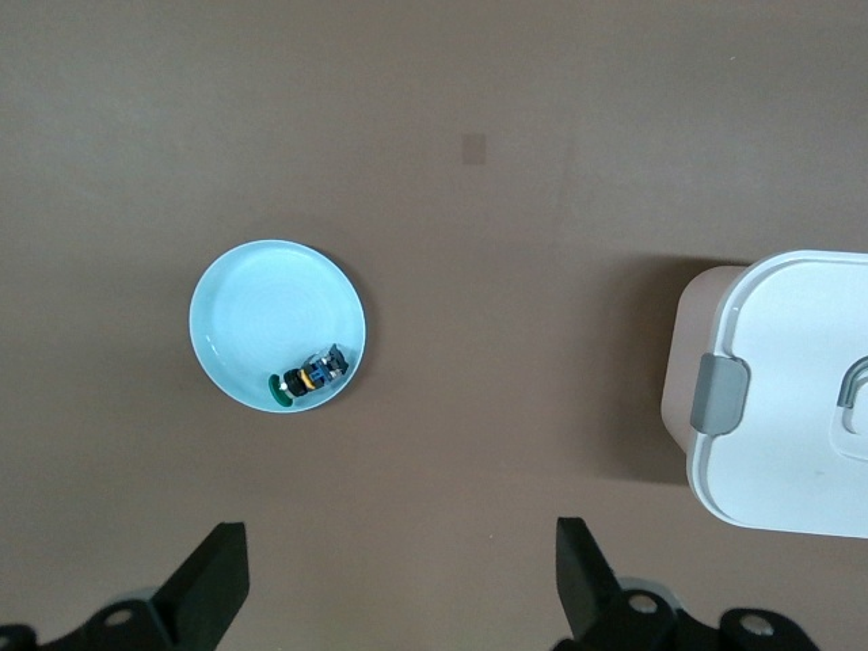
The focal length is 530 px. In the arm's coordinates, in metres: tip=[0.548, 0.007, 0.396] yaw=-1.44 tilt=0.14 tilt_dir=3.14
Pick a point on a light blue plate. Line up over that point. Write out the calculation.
Light blue plate: at (273, 301)
Spot straight below the gripper: (435, 305)
Error right in the picture ≈ -0.172 m
Error up in the picture ≈ 0.008 m
Picture right, in the arm's axes = (cos(yaw), sin(yaw)) = (cos(-1.44), sin(-1.44)) = (0.130, -0.991)
Picture up, in the arm's axes = (-sin(yaw), cos(yaw)) = (0.991, 0.130)
Move = error right · picture right + error up · picture up = -0.172 · (0.130, -0.991) + 0.008 · (0.991, 0.130) = (-0.014, 0.171) m
Goal = tip + move = (0.548, 0.007) + (-0.014, 0.171) = (0.534, 0.178) m
Distance to move = √((-0.014)² + 0.171²) = 0.172 m
Lined up before the move (within 0.02 m)? 0.172 ≥ 0.02, so no
